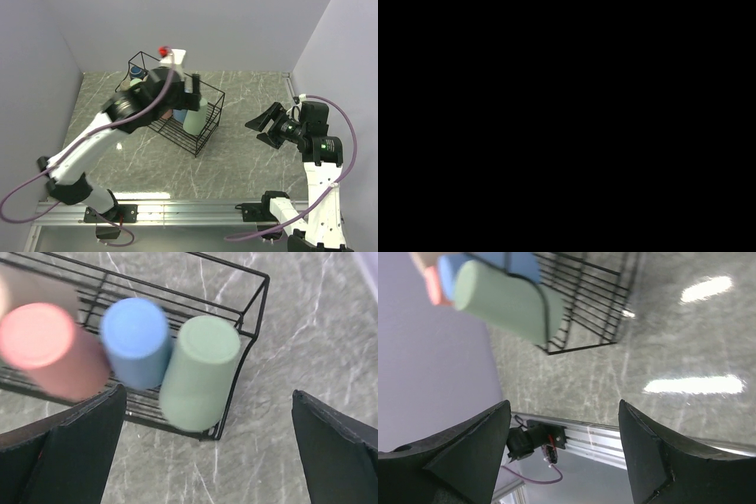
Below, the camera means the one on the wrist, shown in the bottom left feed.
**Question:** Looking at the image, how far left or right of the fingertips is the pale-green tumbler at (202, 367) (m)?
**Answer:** With respect to the gripper tips, the lateral displacement of the pale-green tumbler at (202, 367) is 0.012m to the left.

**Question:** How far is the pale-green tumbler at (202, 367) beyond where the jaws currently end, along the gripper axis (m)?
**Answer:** Projected onto the approach axis, the distance from the fingertips to the pale-green tumbler at (202, 367) comes to 0.083m.

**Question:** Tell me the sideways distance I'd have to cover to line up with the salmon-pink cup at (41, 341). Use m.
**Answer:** Taken left-right from the claw, the salmon-pink cup at (41, 341) is located 0.149m to the left.

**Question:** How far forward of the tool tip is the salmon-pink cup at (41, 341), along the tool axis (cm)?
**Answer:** To be level with the salmon-pink cup at (41, 341), the gripper must still advance 8.7cm.

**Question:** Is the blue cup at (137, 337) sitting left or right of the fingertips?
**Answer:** To grasp the blue cup at (137, 337), the jaws have to slide left.

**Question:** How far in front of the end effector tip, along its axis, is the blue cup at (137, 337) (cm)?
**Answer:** To be level with the blue cup at (137, 337), the gripper must still advance 10.2cm.

